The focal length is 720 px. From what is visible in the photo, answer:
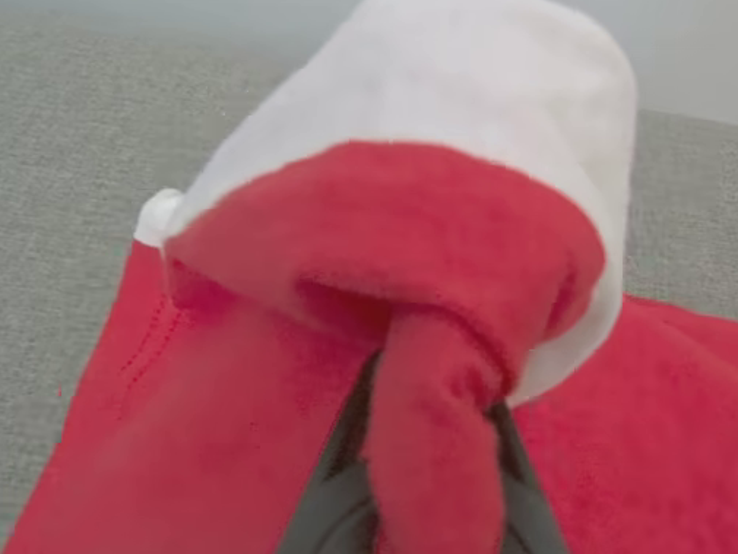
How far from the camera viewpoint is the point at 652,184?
295mm

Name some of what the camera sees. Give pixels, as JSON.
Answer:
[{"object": "white band", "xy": [463, 65]}, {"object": "garment", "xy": [202, 502]}]

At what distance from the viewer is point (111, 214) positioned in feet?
0.860

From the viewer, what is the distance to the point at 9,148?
0.285m

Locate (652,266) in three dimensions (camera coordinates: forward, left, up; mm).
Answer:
(258, -104, 4)

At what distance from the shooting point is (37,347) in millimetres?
226

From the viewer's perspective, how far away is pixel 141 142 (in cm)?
28.9

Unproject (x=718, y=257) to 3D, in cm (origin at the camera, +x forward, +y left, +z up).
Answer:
(26.6, -13.3, 0.8)

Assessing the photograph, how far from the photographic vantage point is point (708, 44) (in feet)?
1.398

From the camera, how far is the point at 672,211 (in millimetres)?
282

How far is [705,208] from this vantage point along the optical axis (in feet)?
0.937
